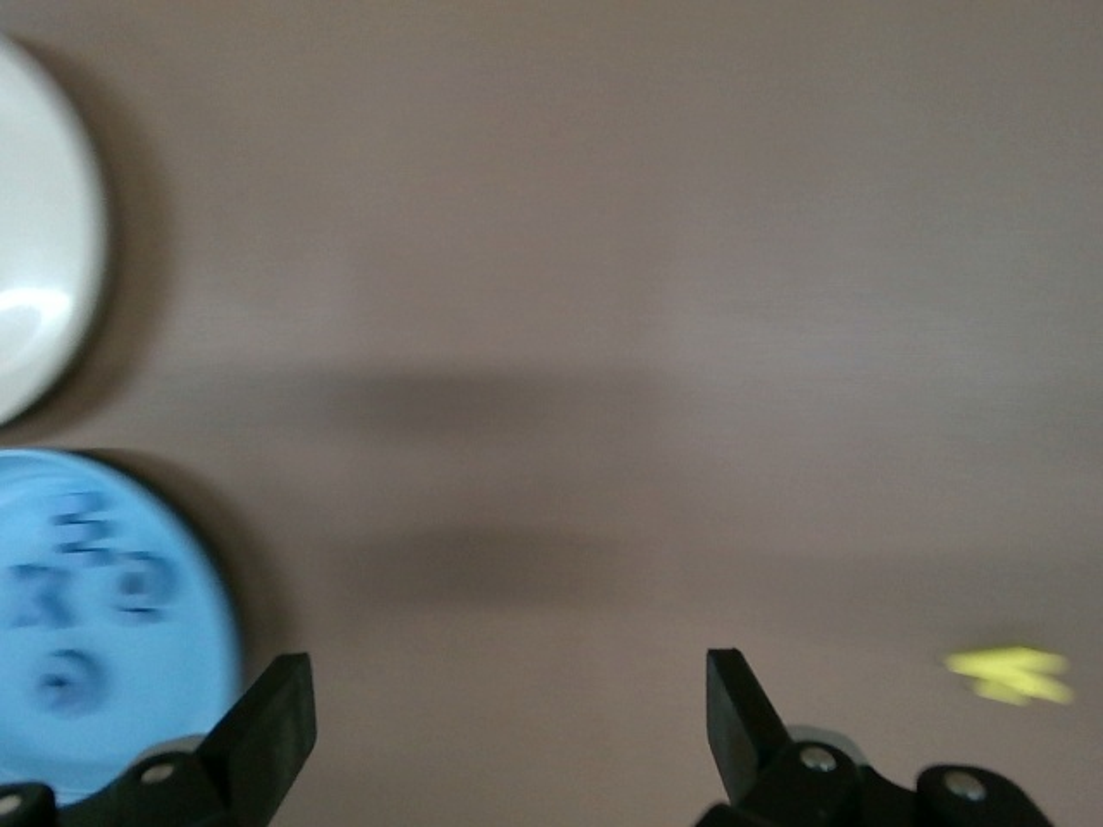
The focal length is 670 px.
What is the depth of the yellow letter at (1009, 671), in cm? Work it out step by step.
Real size: about 2.5 cm
Edges: (1009, 646), (1009, 703)
Apparent size = 703 - 646 = 57 px
Distance = focal length * real size / apparent size = 670 * 2.5 / 57 = 29.4 cm
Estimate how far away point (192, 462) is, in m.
0.319
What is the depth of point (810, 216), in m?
0.276
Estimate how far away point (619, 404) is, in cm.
29.1
